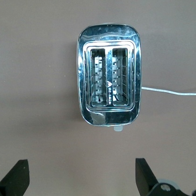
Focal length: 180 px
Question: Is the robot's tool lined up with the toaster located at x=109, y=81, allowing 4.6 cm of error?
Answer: no

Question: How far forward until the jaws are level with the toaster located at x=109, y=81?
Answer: About 28.8 cm.

